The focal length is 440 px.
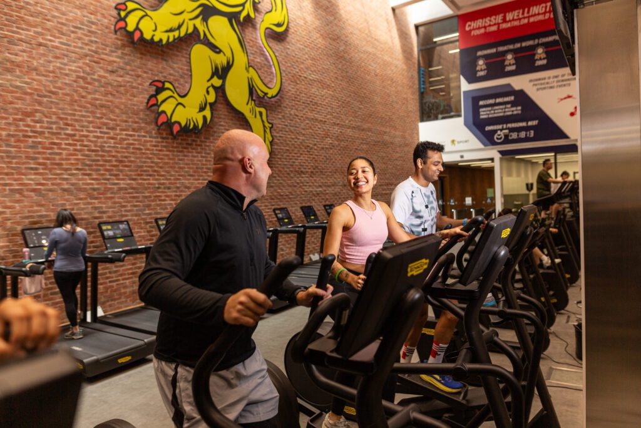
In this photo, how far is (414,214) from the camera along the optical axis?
3316 mm

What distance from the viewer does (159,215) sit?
6.28 meters

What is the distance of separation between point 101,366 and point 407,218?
2.78 metres

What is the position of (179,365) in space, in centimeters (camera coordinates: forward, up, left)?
(155, -53, 50)

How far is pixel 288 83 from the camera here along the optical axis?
8.70 meters

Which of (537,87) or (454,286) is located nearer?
(454,286)

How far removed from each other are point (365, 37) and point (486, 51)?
3128mm

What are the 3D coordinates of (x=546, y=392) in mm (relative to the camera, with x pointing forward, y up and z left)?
(2373, -960, -1215)

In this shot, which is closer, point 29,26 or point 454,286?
point 454,286

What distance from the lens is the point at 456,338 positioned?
3.43 m

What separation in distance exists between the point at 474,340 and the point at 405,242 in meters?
0.99

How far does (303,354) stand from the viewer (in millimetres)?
1227

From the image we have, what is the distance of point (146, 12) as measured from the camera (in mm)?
6090

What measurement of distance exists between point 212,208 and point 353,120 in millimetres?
9426

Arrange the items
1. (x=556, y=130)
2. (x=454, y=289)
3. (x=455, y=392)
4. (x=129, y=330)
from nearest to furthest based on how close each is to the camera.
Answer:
(x=454, y=289)
(x=455, y=392)
(x=129, y=330)
(x=556, y=130)

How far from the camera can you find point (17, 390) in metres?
0.54

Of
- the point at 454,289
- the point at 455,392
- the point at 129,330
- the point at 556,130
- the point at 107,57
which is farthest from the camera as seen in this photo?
the point at 556,130

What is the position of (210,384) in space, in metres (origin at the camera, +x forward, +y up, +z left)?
(1.57, -0.61, 0.39)

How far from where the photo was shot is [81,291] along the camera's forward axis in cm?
490

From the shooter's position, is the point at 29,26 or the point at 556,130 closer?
the point at 29,26

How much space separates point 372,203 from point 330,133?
23.4ft

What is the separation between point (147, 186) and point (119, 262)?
1.09 meters

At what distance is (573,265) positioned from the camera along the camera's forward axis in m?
6.09
